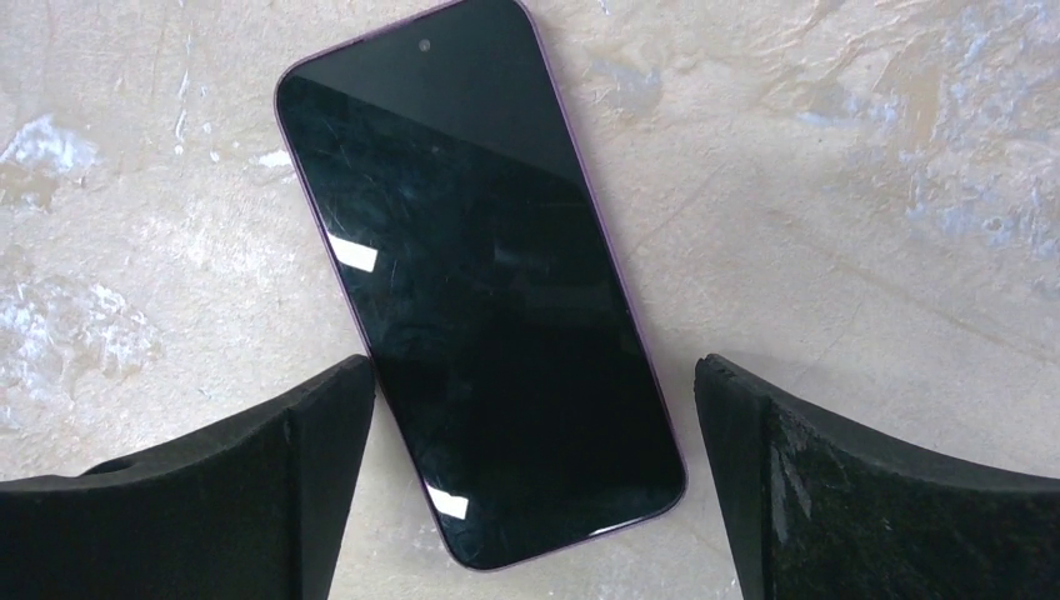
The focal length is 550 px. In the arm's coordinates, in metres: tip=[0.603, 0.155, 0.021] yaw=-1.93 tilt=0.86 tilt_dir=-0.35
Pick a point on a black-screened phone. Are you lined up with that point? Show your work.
Black-screened phone: at (480, 281)
Going straight down, the gripper lands at: (534, 363)
Gap right in the image ~ -0.015 m
Gap up in the image ~ 0.022 m
Image right, in the arm's axes = (cos(yaw), sin(yaw)) = (cos(-1.93), sin(-1.93)) = (-0.352, -0.936)
Image up, in the arm's axes = (-sin(yaw), cos(yaw)) = (0.936, -0.352)
Move = gap right * image right + gap up * image up = -0.015 * (-0.352, -0.936) + 0.022 * (0.936, -0.352) = (0.026, 0.006) m
Target = tip + move = (0.603, 0.155) + (0.026, 0.006) = (0.629, 0.161) m
Distance to move = sqrt(0.026**2 + 0.006**2) = 0.027 m
Lined up (within 0.02 m)? 0.027 >= 0.02, so no
